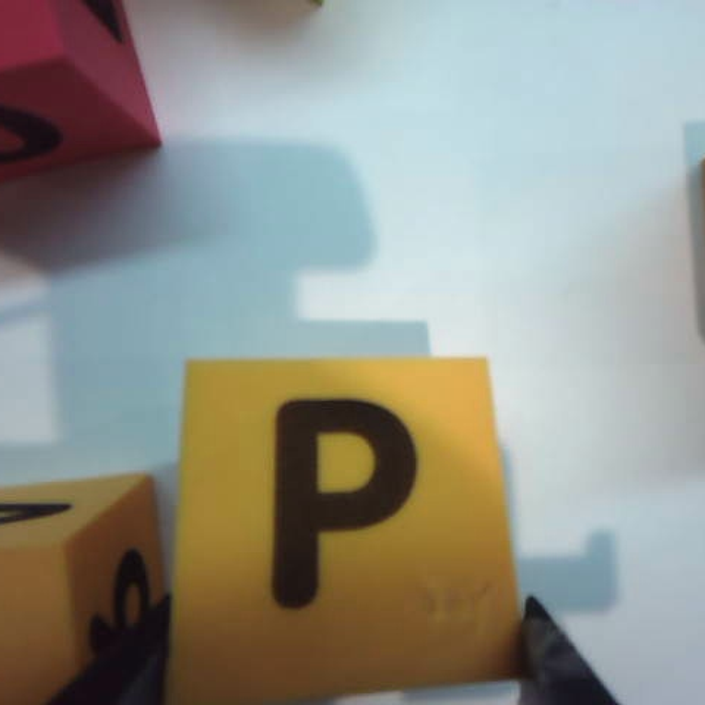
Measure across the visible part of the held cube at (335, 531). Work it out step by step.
Physical size: about 4.7 cm
Edge pixels: (177, 533), (506, 529)
Size in pixels = sqrt((506 - 177)^2 + (533 - 529)^2) = 329 px
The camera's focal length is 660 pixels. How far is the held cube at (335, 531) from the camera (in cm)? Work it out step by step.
Depth = focal length * physical size / size in pixels = 660 * 4.7 / 329 = 9.4 cm
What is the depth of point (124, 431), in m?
0.15
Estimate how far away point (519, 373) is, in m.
0.16
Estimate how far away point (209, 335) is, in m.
0.15
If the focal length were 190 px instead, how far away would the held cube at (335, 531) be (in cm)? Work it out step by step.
Depth = focal length * physical size / size in pixels = 190 * 4.7 / 329 = 2.7 cm
